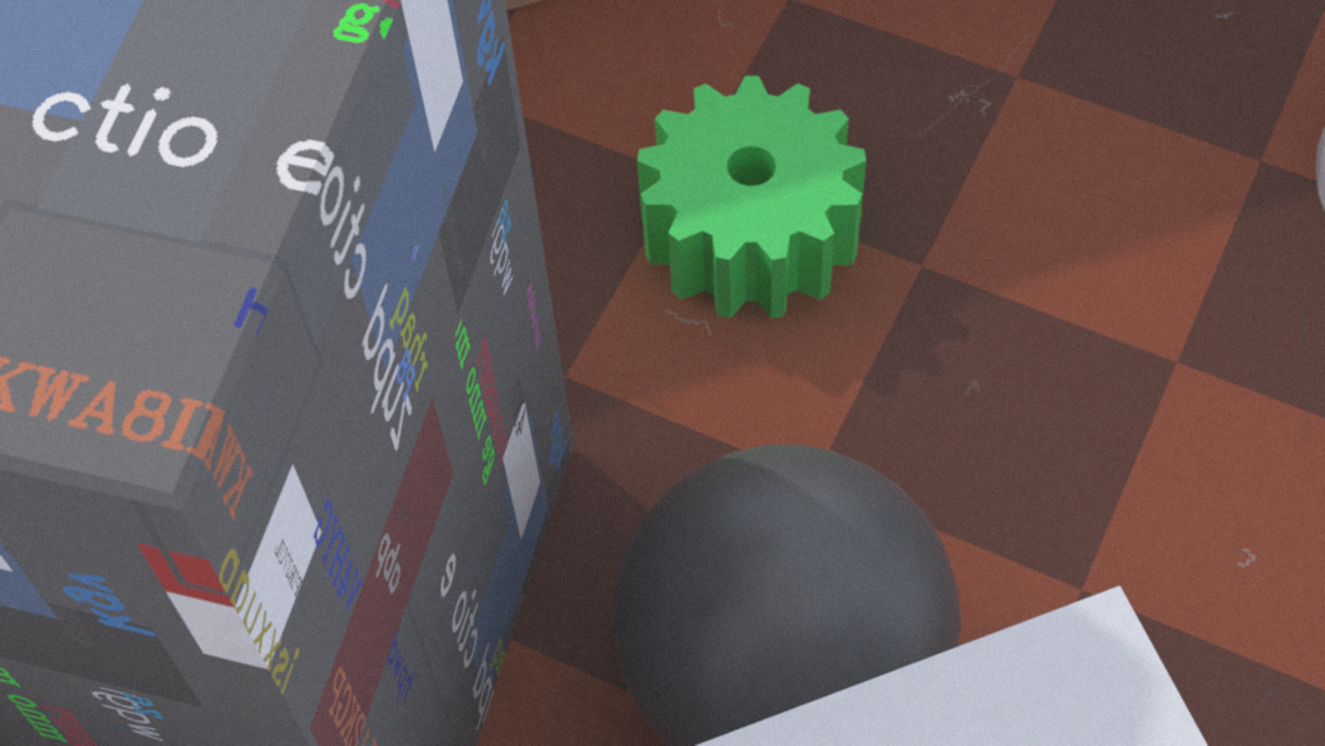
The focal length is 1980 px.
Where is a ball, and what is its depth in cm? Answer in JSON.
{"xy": [775, 590], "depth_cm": 20.8}
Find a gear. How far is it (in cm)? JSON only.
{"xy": [751, 197], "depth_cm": 26.4}
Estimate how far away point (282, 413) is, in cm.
15.0
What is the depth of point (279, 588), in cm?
15.7
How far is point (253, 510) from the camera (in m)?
0.148
